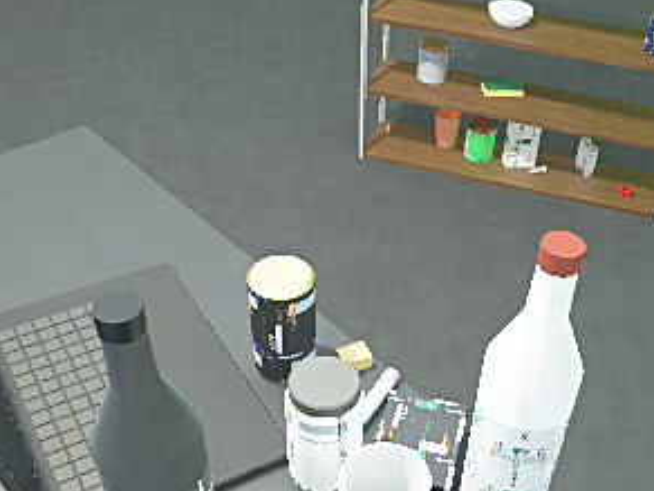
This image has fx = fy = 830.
- depth at pixel (162, 422): 54.1 cm.
- the can at (281, 315) or the bottle at (527, 395) farther away: The can.
- the bottle at (527, 395) ↔ the can at (281, 315) distance: 28.3 cm.
- pixel (449, 272) → pixel (61, 270) length: 123.9 cm.
- estimated depth of pixel (561, 267): 54.9 cm.
- far object pixel (146, 270) vs pixel (449, 272): Pixel (449, 272).
